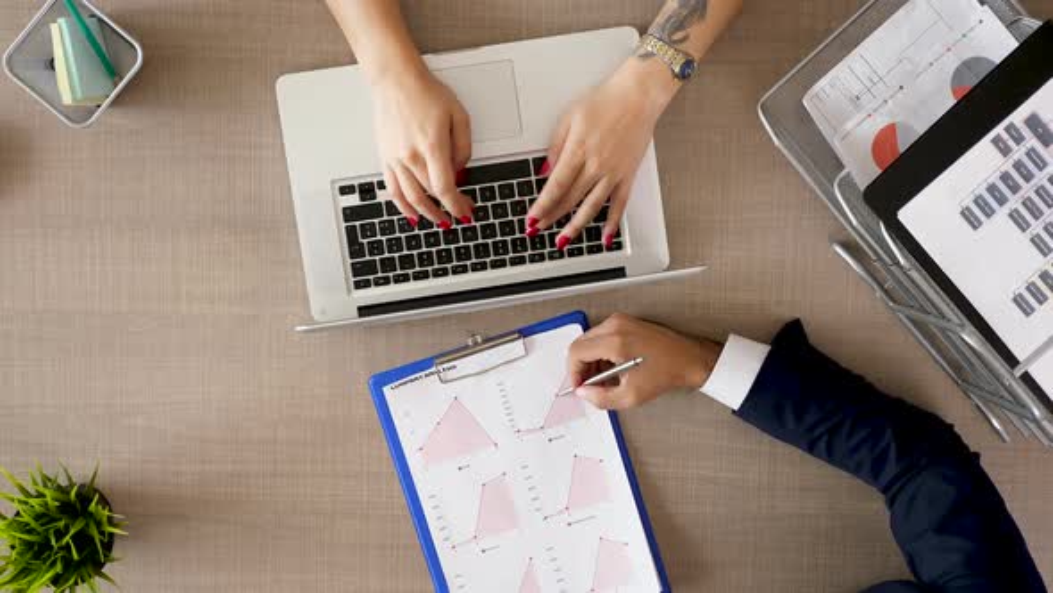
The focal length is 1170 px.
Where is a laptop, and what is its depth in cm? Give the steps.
Pixel: (495, 177)
Edges: (298, 213), (655, 163)
Size in pixels = sqrt((655 - 298)^2 + (213 - 163)^2) = 360 px
Actual size ≈ 35.3 cm
Distance = focal length * actual size / size in pixels = 1170 * 35.3 / 360 = 114.7 cm
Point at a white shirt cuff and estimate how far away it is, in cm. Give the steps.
Pixel: (736, 370)
Edges: (718, 400), (754, 342)
Size in pixels = sqrt((754 - 718)^2 + (400 - 342)^2) = 68 px
Actual size ≈ 6.8 cm
Distance = focal length * actual size / size in pixels = 1170 * 6.8 / 68 = 117.0 cm
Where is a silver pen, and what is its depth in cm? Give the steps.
Pixel: (605, 375)
Edges: (555, 395), (643, 359)
Size in pixels = sqrt((643 - 555)^2 + (395 - 359)^2) = 95 px
Actual size ≈ 9.2 cm
Distance = focal length * actual size / size in pixels = 1170 * 9.2 / 95 = 113.3 cm
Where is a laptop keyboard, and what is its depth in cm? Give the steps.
Pixel: (456, 243)
Edges: (348, 240), (605, 218)
Size in pixels = sqrt((605 - 348)^2 + (240 - 218)^2) = 258 px
Actual size ≈ 25.2 cm
Distance = focal length * actual size / size in pixels = 1170 * 25.2 / 258 = 114.3 cm
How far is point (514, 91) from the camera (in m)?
1.144
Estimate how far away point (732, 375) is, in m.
1.162
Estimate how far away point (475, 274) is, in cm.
114.3
